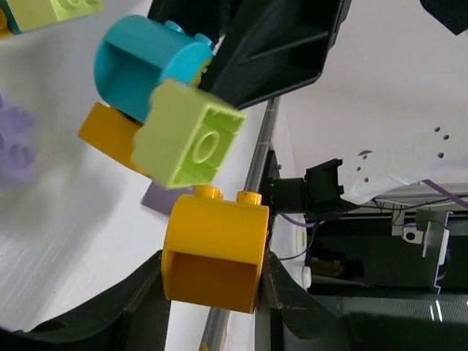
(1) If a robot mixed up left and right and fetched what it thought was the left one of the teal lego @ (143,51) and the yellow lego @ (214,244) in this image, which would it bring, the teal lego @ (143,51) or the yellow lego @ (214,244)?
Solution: the yellow lego
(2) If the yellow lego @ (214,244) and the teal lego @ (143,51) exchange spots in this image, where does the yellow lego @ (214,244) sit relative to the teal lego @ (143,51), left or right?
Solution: left
